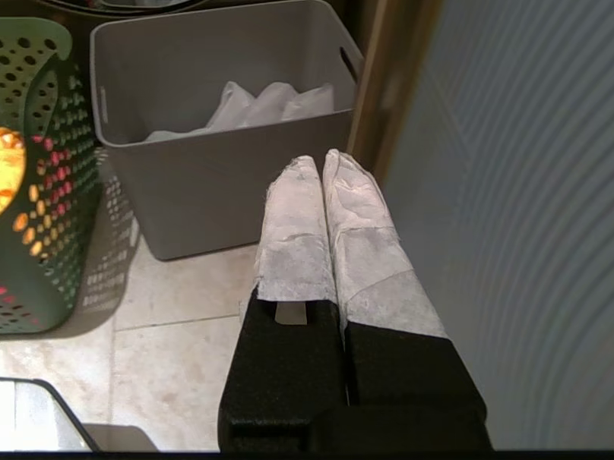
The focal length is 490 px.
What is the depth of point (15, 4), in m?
0.719
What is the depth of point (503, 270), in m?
0.363
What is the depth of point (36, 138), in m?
0.570
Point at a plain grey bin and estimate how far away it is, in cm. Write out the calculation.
Location: (168, 58)
Endpoints: (218, 9), (248, 243)
Apparent size = sqrt((248 - 218)**2 + (243 - 9)**2) = 236 px
Real size ~ 37.4 cm
Distance = focal length * real size / apparent size = 490 * 37.4 / 236 = 77.7 cm
